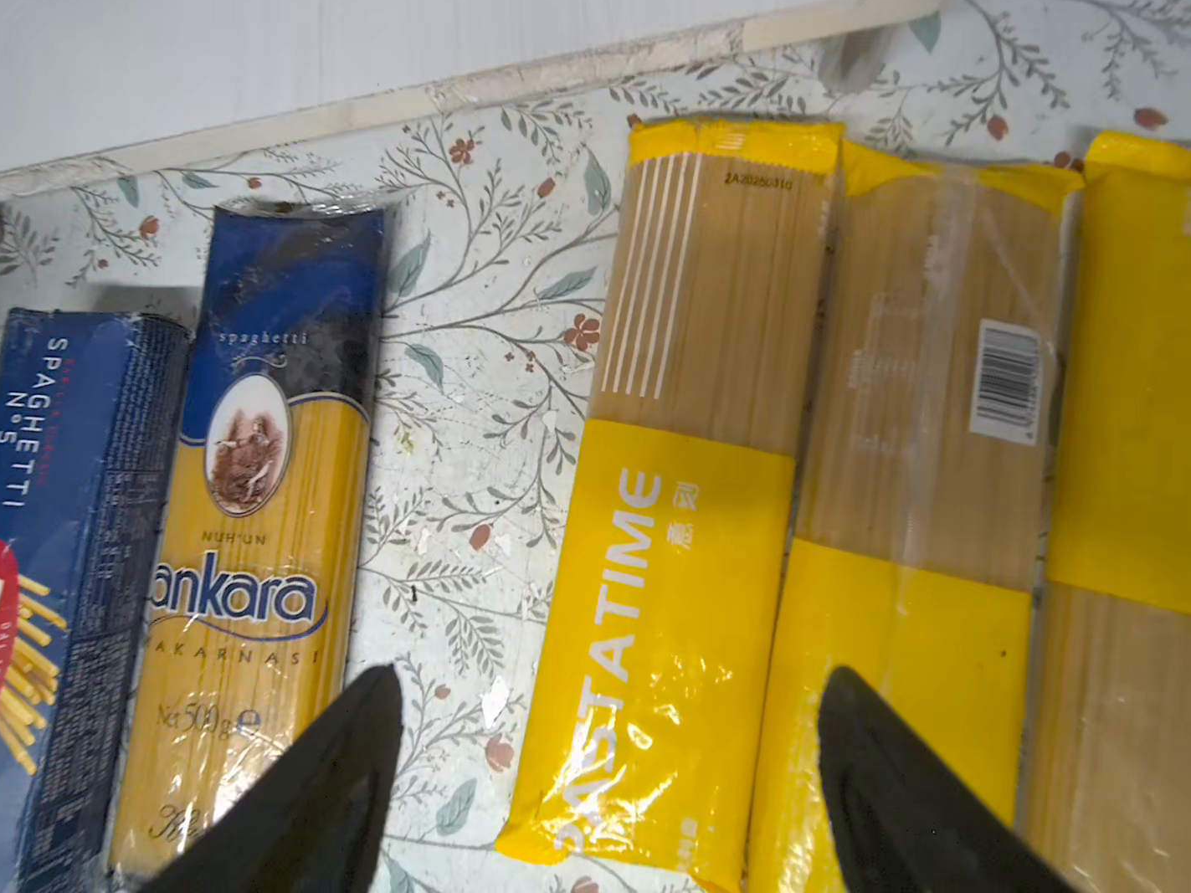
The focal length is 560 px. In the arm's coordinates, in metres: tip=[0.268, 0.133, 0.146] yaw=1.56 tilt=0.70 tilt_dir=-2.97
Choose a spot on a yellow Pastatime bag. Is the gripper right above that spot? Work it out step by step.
Yellow Pastatime bag: pixel (658, 639)
Going straight down, the gripper lands at: (653, 598)
Gap right in the image ≈ 0.001 m
Gap up in the image ≈ -0.013 m
Image right, in the arm's axes = (cos(yaw), sin(yaw)) = (cos(1.56), sin(1.56)) = (0.011, 1.000)
Image up, in the arm's axes = (-sin(yaw), cos(yaw)) = (-1.000, 0.011)
Move = gap right · image right + gap up · image up = 0.001 · (0.011, 1.000) + (-0.013) · (-1.000, 0.011) = (0.013, 0.001) m
Target = tip + move = (0.268, 0.133) + (0.013, 0.001) = (0.281, 0.134) m
Distance to move = √(0.013² + 0.001²) = 0.013 m
Lined up (within 0.02 m)? 0.013 < 0.02, so yes
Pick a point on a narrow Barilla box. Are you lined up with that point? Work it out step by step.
Narrow Barilla box: pixel (28, 685)
Going straight down, the gripper lands at: (653, 598)
Gap right in the image ≈ -0.248 m
Gap up in the image ≈ -0.032 m
Image right, in the arm's axes = (cos(yaw), sin(yaw)) = (cos(1.56), sin(1.56)) = (0.011, 1.000)
Image up, in the arm's axes = (-sin(yaw), cos(yaw)) = (-1.000, 0.011)
Move = gap right · image right + gap up · image up = -0.248 · (0.011, 1.000) + (-0.032) · (-1.000, 0.011) = (0.029, -0.248) m
Target = tip + move = (0.268, 0.133) + (0.029, -0.248) = (0.297, -0.115) m
Distance to move = √(0.029² + (-0.248)²) = 0.250 m
Lined up (within 0.02 m)? 0.250 ≥ 0.02, so no
